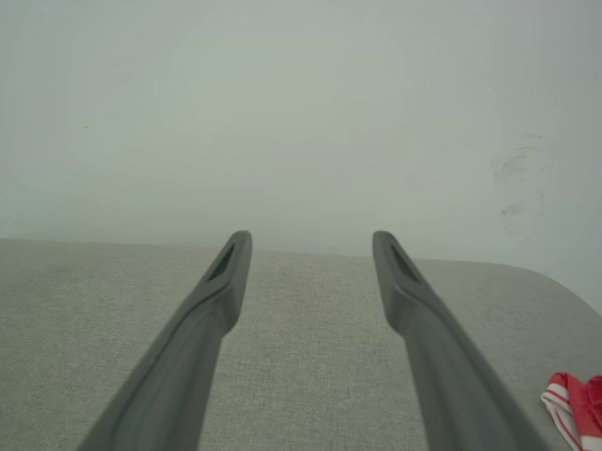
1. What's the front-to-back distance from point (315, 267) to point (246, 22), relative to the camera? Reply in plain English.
Approximately 0.074 metres.
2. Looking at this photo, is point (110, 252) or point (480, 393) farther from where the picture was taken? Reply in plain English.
Point (110, 252), I'd say.
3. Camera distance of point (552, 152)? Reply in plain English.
0.549 metres or so.
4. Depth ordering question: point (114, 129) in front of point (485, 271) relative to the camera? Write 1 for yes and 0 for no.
0
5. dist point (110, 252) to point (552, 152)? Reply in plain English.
Looks like 0.786 metres.
